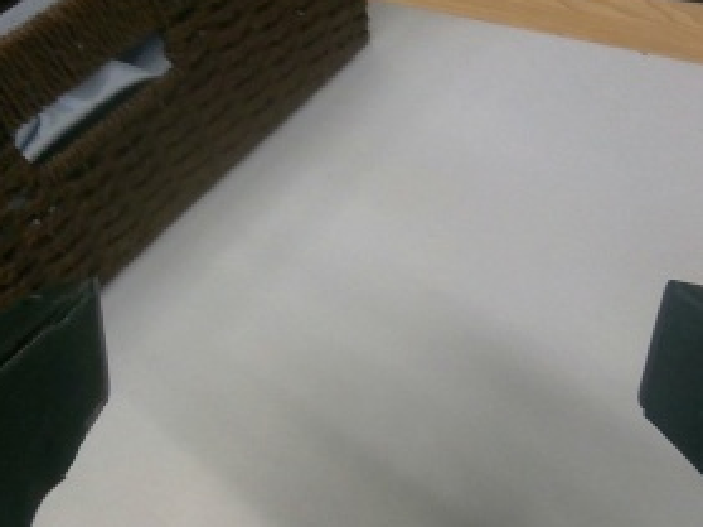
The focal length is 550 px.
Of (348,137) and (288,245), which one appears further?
(348,137)

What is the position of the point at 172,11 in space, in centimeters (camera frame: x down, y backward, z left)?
(-11.0, -23.4, 7.8)

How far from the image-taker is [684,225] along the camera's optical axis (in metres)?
0.25

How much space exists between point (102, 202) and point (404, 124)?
16.6cm

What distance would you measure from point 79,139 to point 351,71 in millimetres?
181

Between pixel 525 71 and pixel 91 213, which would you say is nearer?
pixel 91 213

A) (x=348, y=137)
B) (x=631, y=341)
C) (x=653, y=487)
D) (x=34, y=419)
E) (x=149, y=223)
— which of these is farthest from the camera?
(x=348, y=137)

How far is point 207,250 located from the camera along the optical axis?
0.27 m

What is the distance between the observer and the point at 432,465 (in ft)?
0.65

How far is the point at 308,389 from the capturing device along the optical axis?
221 mm

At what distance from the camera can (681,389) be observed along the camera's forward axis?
8.2 cm

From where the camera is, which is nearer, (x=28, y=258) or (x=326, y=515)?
(x=326, y=515)

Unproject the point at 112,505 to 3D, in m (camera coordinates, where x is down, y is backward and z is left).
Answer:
(0.092, -0.202, 0.092)

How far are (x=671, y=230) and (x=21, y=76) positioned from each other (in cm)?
27.1

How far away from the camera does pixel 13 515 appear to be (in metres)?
0.06

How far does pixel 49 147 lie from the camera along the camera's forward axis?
225mm

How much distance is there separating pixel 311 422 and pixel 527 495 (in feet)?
0.27

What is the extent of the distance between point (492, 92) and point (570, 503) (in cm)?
22.2

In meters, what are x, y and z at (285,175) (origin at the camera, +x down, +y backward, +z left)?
(-0.048, -0.298, 0.036)

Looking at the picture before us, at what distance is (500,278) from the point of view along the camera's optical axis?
0.793 feet

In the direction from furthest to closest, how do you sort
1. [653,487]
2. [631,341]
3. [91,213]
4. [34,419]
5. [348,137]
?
[348,137] → [91,213] → [631,341] → [653,487] → [34,419]

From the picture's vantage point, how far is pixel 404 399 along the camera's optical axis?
0.21 meters
